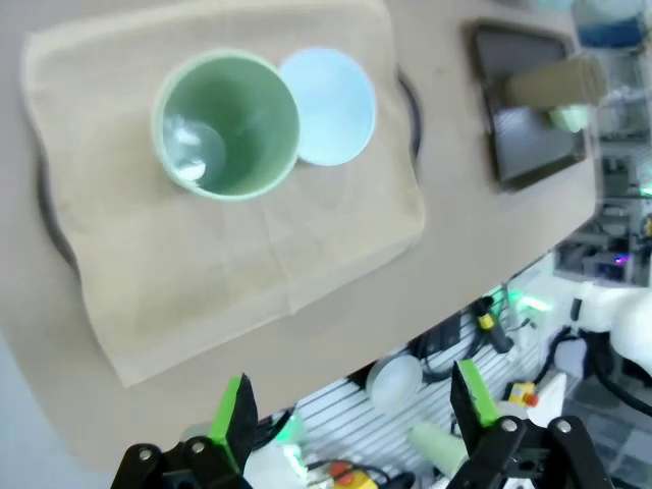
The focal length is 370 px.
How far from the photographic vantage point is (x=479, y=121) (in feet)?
1.692

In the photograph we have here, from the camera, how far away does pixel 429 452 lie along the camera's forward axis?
700 millimetres

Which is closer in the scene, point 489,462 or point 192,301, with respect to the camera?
point 489,462

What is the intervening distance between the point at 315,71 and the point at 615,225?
9.138 feet

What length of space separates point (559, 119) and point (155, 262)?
0.721 meters

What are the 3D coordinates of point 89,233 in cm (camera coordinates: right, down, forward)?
(-21.3, -1.5, 28.6)

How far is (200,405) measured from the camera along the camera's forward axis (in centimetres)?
37.4

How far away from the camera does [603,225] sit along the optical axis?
2.195 m

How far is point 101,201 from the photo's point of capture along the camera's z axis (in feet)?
0.954

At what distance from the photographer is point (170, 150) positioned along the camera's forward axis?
315mm

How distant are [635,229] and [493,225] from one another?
1.843m

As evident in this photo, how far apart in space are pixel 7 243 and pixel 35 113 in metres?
0.124

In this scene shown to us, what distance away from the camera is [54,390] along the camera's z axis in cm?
29.1

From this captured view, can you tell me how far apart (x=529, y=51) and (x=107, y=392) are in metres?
0.847

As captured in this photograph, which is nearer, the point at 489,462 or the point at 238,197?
the point at 489,462

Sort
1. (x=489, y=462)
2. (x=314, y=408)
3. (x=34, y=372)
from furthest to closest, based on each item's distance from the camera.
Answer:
(x=314, y=408) > (x=34, y=372) > (x=489, y=462)

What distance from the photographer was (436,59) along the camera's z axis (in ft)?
1.505

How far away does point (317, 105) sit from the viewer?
1.084 ft

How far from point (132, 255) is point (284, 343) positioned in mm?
197

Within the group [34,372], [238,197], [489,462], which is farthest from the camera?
[34,372]

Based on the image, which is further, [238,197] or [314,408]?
[314,408]

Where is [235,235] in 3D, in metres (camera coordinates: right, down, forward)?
(-0.089, -0.014, 0.360)

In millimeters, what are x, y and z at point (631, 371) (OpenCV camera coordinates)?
(2275, 903, 1976)
